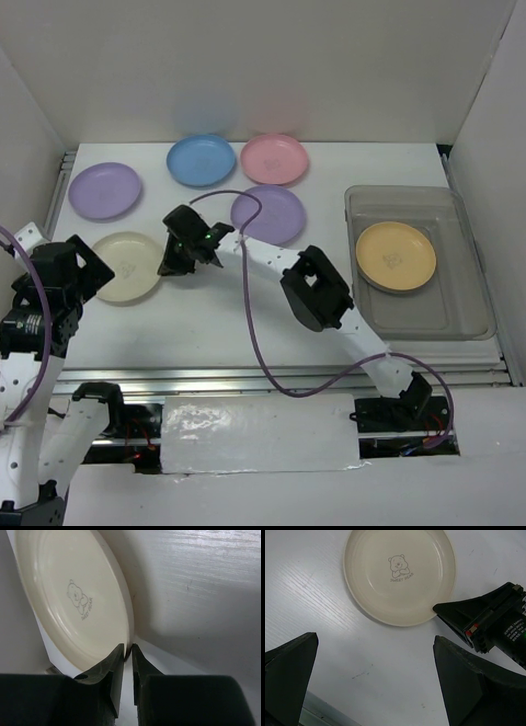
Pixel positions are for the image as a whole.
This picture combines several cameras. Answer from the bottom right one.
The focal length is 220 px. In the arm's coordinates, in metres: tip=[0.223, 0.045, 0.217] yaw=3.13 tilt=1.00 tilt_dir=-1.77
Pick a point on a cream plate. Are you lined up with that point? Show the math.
Cream plate: pixel (399, 563)
Going straight down, the gripper lands at: (343, 636)
Offset right in the image ~ 0.094 m
Offset up in the image ~ 0.127 m
Image right, in the arm's axes = (cos(yaw), sin(yaw)) = (cos(3.13), sin(3.13)) = (-1.000, 0.012)
Image up, in the arm's axes = (-sin(yaw), cos(yaw)) = (-0.012, -1.000)
Move = offset right * image right + offset up * image up = 0.094 * (-1.000, 0.012) + 0.127 * (-0.012, -1.000) = (-0.096, -0.126) m
Goal = tip + move = (0.223, 0.045) + (-0.096, -0.126) = (0.127, -0.081) m
Length of the move = sqrt((-0.096)**2 + (-0.126)**2) = 0.158 m
Lined up (within 0.02 m)? 0.158 >= 0.02, so no
